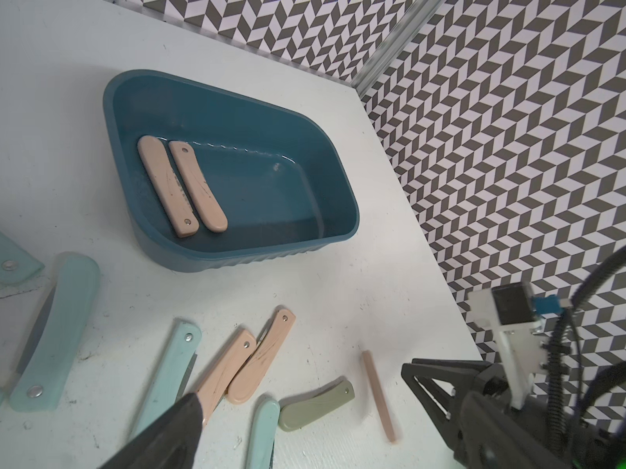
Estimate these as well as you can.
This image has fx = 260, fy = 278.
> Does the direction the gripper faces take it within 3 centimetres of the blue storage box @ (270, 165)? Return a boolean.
false
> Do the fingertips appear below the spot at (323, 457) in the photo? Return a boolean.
false
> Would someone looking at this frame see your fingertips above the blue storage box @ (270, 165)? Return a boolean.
false
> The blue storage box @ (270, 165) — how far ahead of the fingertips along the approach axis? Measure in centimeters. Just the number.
31.9
